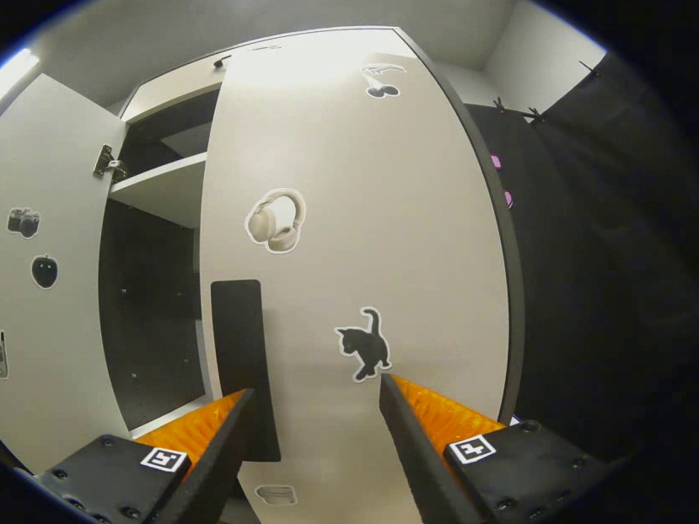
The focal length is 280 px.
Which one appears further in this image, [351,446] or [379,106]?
[379,106]

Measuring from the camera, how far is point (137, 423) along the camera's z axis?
261 mm

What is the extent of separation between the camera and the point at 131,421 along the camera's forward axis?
0.247 metres

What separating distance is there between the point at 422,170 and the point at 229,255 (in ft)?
0.580

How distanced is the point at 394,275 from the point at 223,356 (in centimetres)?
13.7

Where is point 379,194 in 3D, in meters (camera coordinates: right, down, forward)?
(0.024, -0.060, 0.206)

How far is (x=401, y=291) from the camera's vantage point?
0.193 m

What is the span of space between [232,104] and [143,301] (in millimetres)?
378

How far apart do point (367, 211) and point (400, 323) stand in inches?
3.85

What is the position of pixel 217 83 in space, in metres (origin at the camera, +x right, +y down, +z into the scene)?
(-0.180, -0.305, 0.280)

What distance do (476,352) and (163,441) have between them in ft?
0.702

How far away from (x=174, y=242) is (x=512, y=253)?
21.91 inches

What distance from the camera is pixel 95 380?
207mm

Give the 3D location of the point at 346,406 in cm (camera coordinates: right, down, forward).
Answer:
(0.1, 12.3, 17.7)

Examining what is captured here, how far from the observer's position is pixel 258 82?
23.0 cm

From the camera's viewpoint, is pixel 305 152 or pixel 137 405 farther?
pixel 137 405

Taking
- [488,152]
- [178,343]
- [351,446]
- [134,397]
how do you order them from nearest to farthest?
[351,446], [488,152], [134,397], [178,343]

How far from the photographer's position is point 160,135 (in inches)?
14.01

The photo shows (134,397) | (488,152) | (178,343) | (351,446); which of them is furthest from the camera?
(178,343)

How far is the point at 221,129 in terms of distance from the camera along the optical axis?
0.216m

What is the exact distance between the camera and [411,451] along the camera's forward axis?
0.080 m

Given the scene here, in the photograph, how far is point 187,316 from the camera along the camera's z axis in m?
0.481

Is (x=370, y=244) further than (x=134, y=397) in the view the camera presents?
No
